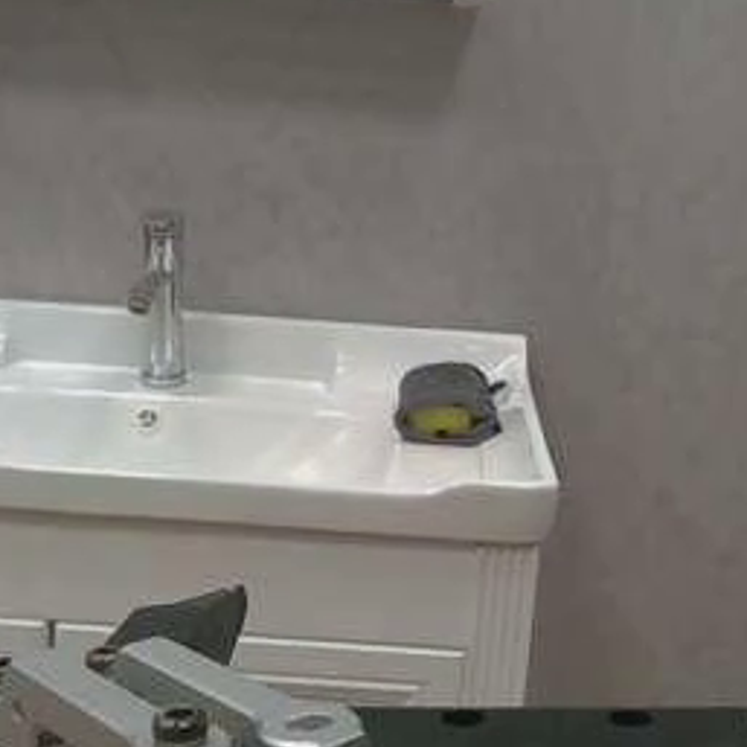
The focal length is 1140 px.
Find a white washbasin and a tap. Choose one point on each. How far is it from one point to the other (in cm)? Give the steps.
White washbasin: pixel (7, 405), depth ≈ 120.4 cm
Tap: pixel (164, 231), depth ≈ 120.4 cm
Offset in the image plane ≈ 25.0 cm
Depth offset = 120.4 - 120.4 = 0.0 cm
Straight-line distance = sqrt(offset in the image plane^2 + depth offset^2) = sqrt(25.0^2 + 0.0^2) = 25.0 cm
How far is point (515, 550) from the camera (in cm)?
88.5
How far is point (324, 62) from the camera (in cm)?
126.7
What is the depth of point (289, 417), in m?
1.212
